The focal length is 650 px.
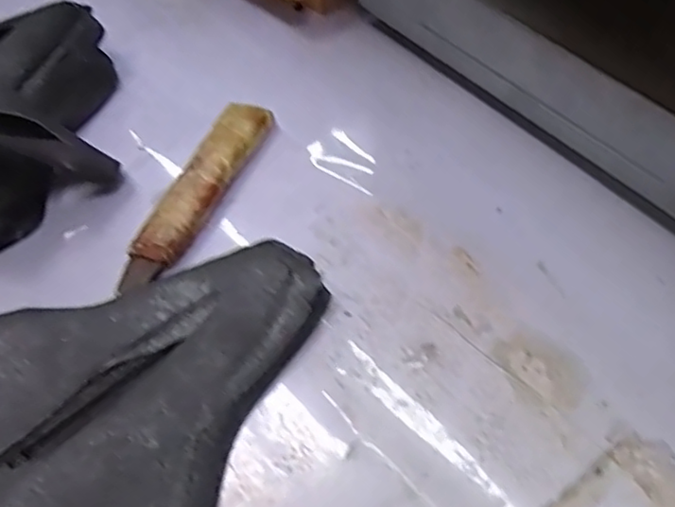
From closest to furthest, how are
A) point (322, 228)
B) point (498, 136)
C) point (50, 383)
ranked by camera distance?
point (50, 383) < point (322, 228) < point (498, 136)

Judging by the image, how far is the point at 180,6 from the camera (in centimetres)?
67.0

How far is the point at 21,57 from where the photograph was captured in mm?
558

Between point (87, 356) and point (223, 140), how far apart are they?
200mm

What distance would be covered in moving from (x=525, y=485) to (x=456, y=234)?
183 mm

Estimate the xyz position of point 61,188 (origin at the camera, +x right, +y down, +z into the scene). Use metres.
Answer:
(-0.197, -0.045, 0.506)

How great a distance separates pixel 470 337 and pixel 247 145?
23.5 centimetres

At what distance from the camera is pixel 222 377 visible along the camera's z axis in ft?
1.259

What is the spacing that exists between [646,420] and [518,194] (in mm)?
191

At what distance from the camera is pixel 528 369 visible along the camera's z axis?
37.9 cm

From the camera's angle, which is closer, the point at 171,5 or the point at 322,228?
the point at 322,228

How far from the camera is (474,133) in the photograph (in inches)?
20.48

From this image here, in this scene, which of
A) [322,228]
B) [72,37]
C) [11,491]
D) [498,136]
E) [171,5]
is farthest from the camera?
[171,5]

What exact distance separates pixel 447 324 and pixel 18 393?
0.839 ft

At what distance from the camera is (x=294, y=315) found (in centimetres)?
40.6

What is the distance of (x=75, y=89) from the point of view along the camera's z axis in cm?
56.3

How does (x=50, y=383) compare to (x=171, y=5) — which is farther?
(x=171, y=5)

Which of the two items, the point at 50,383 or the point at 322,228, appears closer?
the point at 50,383

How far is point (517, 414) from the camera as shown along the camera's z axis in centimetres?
36.2

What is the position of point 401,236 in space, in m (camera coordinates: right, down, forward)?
(0.048, -0.011, 0.462)

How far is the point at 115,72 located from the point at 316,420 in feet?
1.231

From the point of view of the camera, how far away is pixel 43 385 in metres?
0.390

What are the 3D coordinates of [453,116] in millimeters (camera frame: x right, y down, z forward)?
(98, -110, 536)
